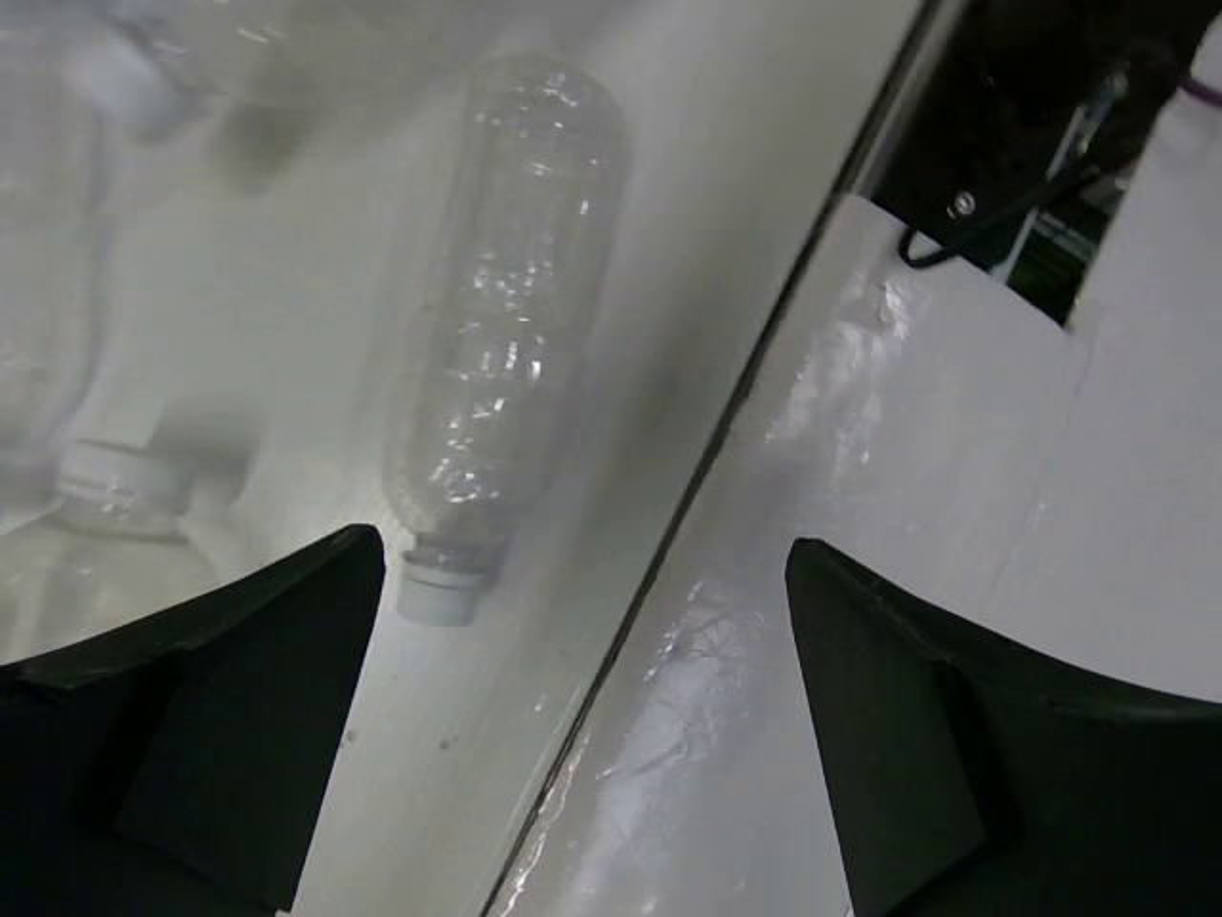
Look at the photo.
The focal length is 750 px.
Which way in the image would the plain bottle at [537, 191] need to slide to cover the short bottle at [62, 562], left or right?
left

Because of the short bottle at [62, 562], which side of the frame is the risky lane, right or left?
left

